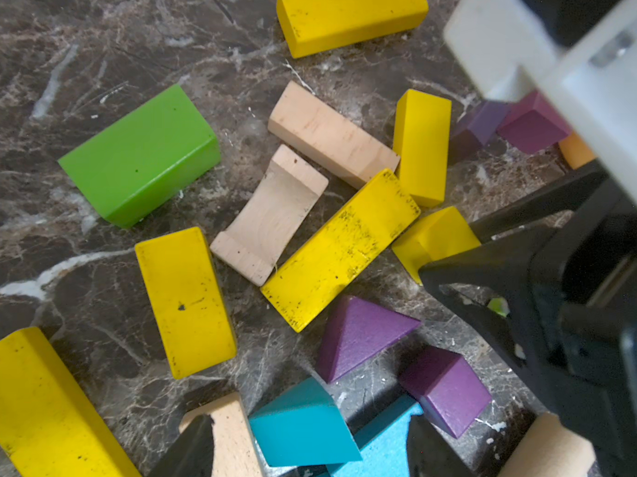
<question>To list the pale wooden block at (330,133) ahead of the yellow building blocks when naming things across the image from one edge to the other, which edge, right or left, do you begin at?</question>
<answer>right</answer>
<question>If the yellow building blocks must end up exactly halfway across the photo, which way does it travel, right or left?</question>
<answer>right</answer>
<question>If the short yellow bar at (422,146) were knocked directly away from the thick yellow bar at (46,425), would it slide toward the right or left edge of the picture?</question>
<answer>right</answer>
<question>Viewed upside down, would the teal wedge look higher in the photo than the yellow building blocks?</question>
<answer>yes</answer>
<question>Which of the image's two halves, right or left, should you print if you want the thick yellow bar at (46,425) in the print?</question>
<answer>left</answer>
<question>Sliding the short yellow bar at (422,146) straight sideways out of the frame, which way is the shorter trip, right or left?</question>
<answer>right</answer>
